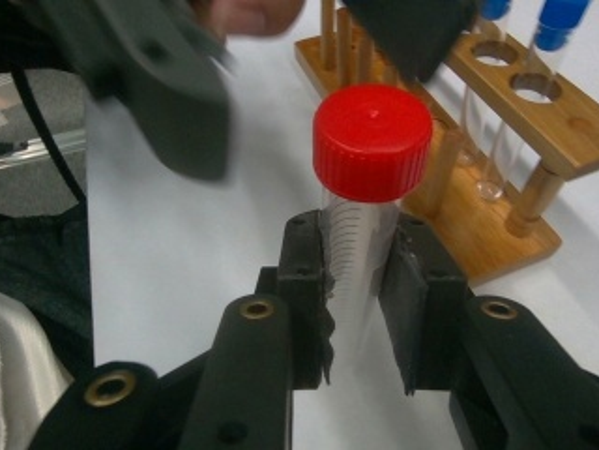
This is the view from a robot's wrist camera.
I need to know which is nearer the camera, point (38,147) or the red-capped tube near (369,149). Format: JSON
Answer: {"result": "red-capped tube near (369,149)"}
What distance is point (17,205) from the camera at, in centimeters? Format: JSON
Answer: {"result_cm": 114.3}
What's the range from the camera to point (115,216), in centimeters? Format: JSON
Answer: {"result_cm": 25.9}
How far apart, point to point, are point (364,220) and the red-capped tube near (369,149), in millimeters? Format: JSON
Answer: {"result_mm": 16}
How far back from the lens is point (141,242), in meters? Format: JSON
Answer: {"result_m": 0.246}
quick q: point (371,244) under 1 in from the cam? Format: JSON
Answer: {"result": false}
